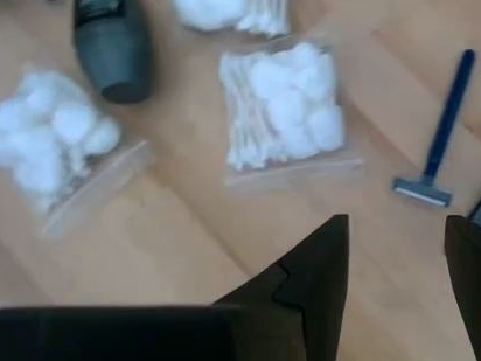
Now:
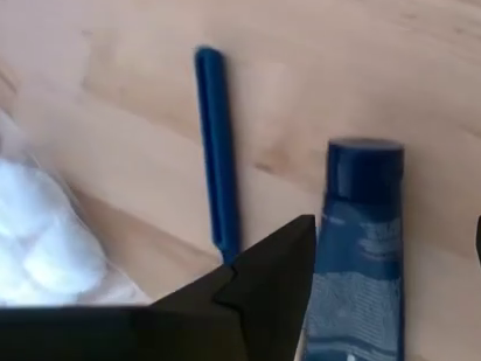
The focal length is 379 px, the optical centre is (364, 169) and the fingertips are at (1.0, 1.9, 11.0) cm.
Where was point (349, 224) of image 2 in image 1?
out of view
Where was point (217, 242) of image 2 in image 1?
[431, 158]
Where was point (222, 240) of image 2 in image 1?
[434, 157]
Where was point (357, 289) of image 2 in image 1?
out of view
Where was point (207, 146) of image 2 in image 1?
[448, 104]
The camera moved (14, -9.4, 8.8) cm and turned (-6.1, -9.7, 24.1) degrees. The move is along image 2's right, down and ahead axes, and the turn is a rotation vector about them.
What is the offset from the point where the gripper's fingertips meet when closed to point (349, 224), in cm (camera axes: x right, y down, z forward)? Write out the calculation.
In image 1: out of view, so can't triangulate
Depth by eye ≈ 13.4 cm
Right of the camera = (x − centre x) × depth / focal length = (349 − 364) × 13.4 / 379 = -0.5 cm
Down from the camera = (y − centre y) × depth / focal length = (224 − 169) × 13.4 / 379 = 1.9 cm
Offset = (right, down, depth) − fingertips = (-0.5, 1.9, 13.4) − (1.0, 1.9, 11.0) = (-1.5, 0.0, 2.4) cm
Would closing now pinch that exact spot? no
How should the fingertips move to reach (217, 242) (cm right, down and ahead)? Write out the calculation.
In image 1: (431, 158)
Lens distortion: small
Without the rotation = (431, 158) rotated by (6.1, 9.7, -24.1) degrees = (479, 75)
Shift in x = 479 − 217 = 262 px
Pixels from centre = 479 − 364 = 115 px
Depth = (focal length × move right − pixels from centre × move ahead) / shift = (379 × 14 − 115 × 8.8) / 262 = (5306 − 1012) / 262 = 4294 / 262 = 16.4 cm
Right of the camera = (x − centre x) × depth / focal length = (217 − 364) × 16.4 / 379 = -6.4 cm
Down from the camera = (y − centre y) × depth / focal length = (242 − 169) × 16.4 / 379 = 3.2 cm
Offset = (right, down, depth) − fingertips = (-6.4, 3.2, 16.4) − (1.0, 1.9, 11.0) = (-7.4, 1.3, 5.4) cm
Would closing now pinch that exact spot? no
